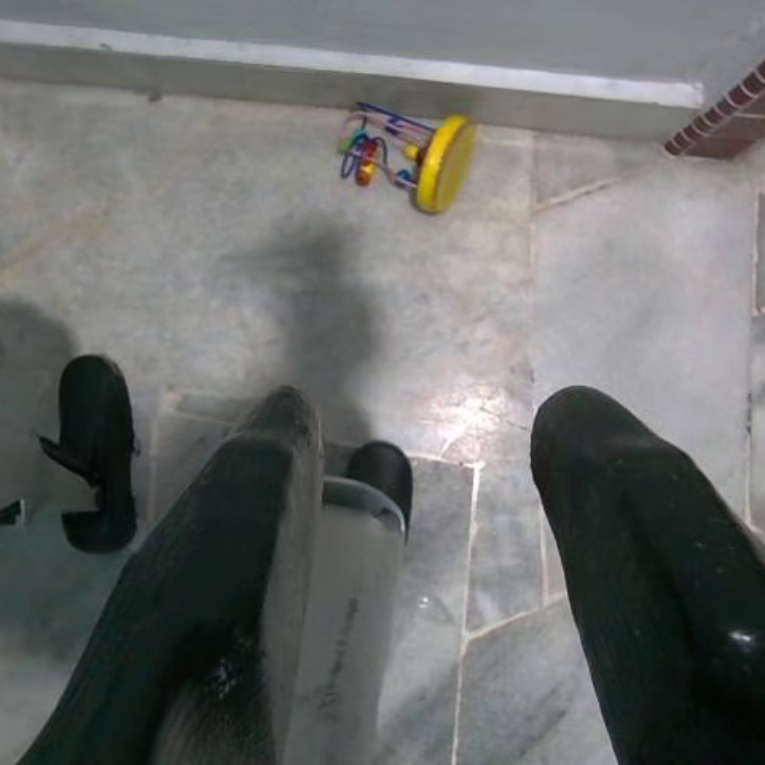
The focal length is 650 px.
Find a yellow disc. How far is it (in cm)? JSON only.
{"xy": [450, 152], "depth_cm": 57.5}
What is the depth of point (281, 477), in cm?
7.0
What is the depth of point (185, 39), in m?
0.572
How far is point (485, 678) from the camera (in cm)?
64.7
